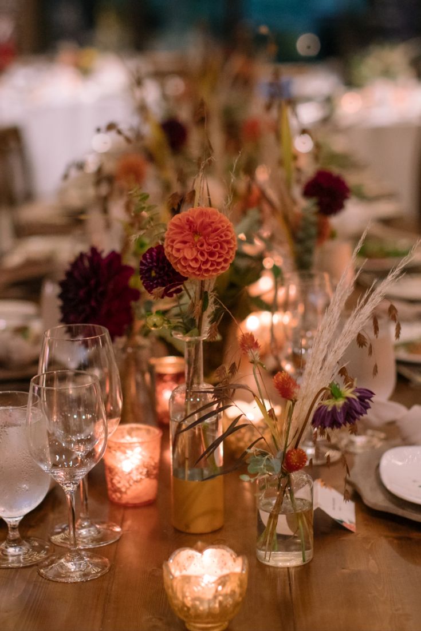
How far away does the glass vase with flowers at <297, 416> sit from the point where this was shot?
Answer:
Roughly 3.7 feet.
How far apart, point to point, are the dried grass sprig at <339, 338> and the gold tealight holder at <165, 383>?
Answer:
Roughly 1.4 feet.
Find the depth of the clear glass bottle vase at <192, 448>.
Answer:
Roughly 4.0 feet.
